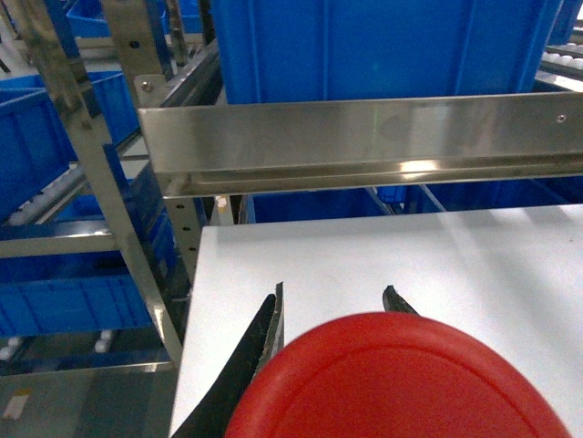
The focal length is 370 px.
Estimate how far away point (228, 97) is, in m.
0.38
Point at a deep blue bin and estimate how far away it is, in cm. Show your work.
Pixel: (383, 46)
Edge pixels: (219, 52), (542, 52)
Size in pixels = 542 - 219 = 323 px
Actual size: about 32.6 cm
Distance = focal length * actual size / size in pixels = 370 * 32.6 / 323 = 37.3 cm
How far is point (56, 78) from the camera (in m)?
0.41
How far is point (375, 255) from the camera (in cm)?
45.6
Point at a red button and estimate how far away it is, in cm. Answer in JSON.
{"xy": [401, 378], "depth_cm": 7.6}
